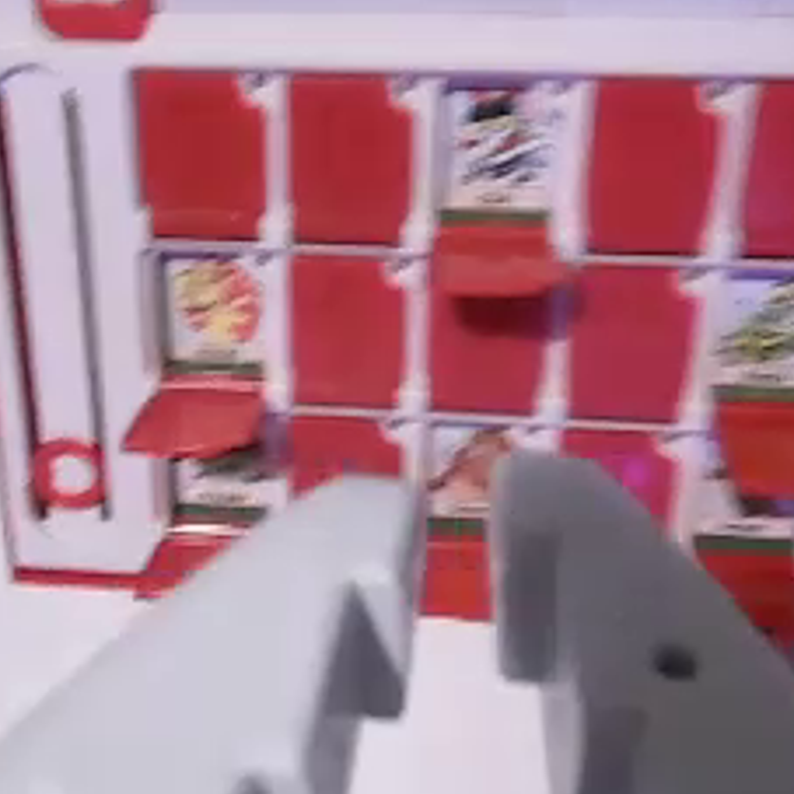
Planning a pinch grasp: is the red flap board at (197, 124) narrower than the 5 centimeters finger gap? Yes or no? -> Yes
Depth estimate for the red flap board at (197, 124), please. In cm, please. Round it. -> 26 centimeters or so.
